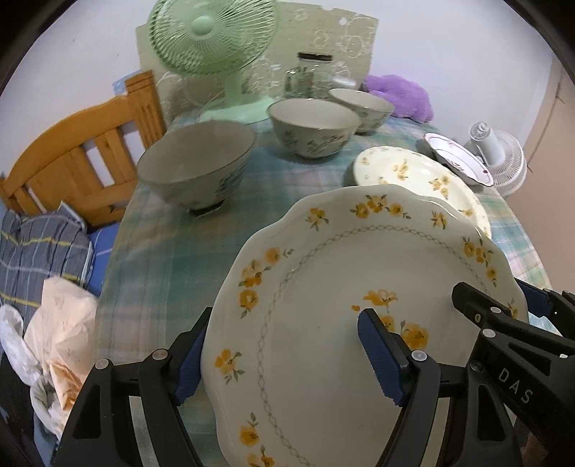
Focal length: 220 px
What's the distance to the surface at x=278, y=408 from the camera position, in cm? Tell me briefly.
Relative to the camera, the surface at x=278, y=408 sits at a depth of 8.9 centimeters.
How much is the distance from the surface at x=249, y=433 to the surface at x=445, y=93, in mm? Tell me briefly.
The real-world distance between the surface at x=249, y=433 and the surface at x=445, y=93 is approximately 905 millimeters.
